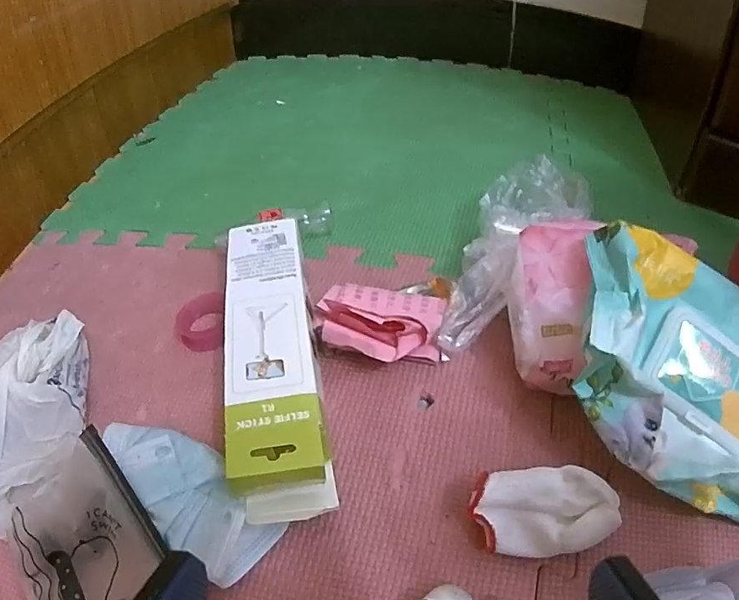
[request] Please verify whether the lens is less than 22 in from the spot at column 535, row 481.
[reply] yep
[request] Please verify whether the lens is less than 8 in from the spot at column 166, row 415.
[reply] nope
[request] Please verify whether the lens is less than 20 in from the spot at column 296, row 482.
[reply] yep
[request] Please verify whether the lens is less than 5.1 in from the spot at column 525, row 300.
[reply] nope
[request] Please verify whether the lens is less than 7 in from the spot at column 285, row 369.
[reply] nope
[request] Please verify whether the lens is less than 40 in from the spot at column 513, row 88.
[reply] yep
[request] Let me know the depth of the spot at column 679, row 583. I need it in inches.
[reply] approximately 7.9 in
